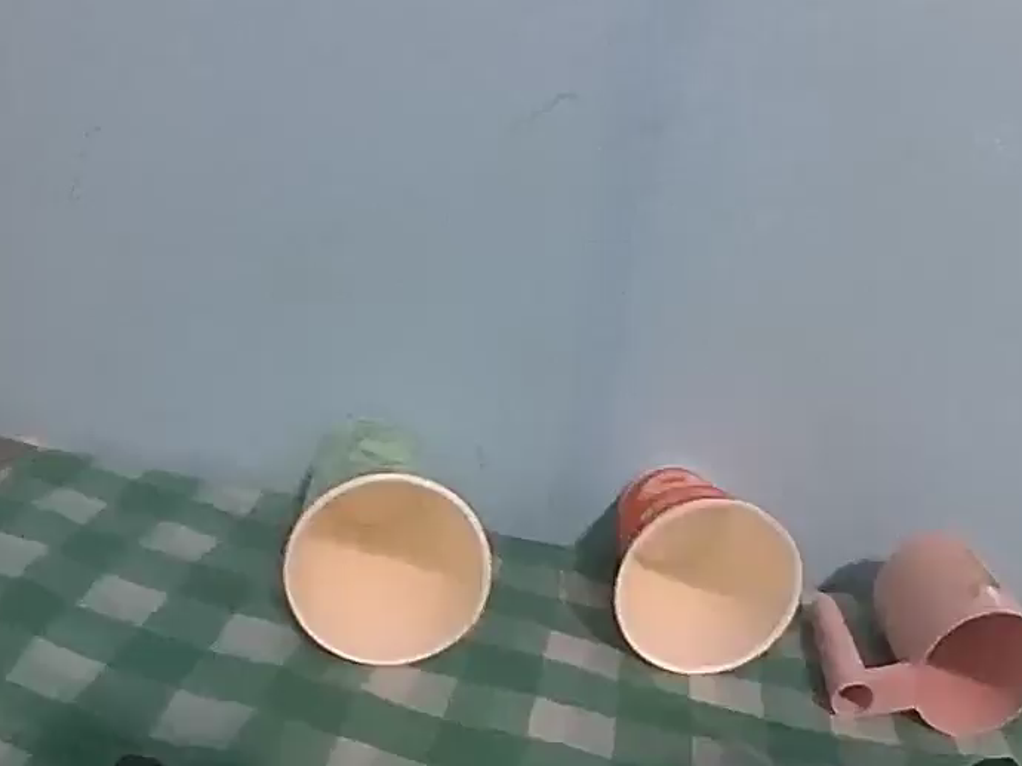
Width-wise, the cup @ (384, 563) comes in at 8.5 centimeters.
The actual distance between the pink mug @ (967, 671) and the cup @ (384, 563) is close to 31.0 centimeters.
From the viewpoint of this photo, the pink mug @ (967, 671) is 45.4 centimeters away.
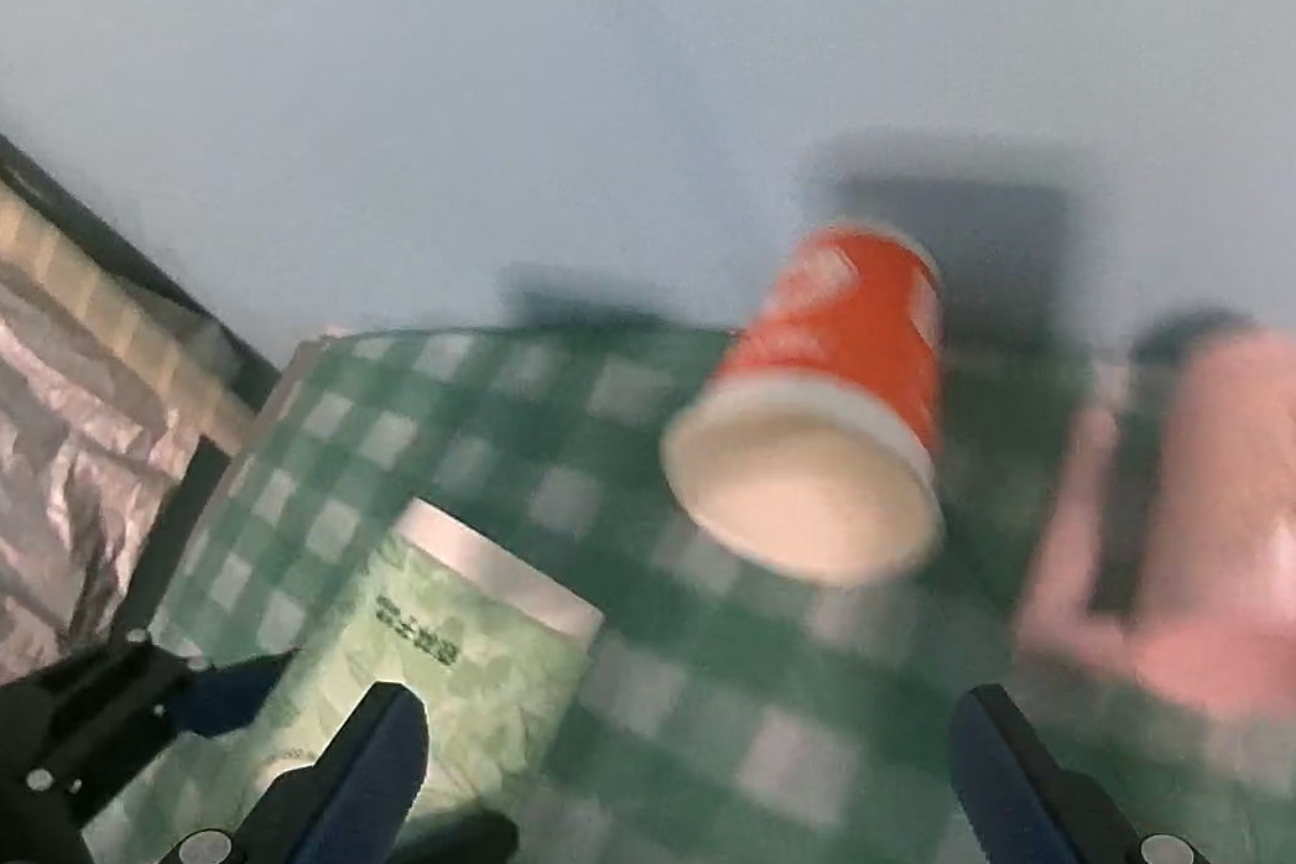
The actual distance between the orange paper cup @ (803, 456) and the pink mug @ (1250, 618) is close to 13.1 centimeters.
From the viewpoint of this photo, the pink mug is 13.7 centimeters away.
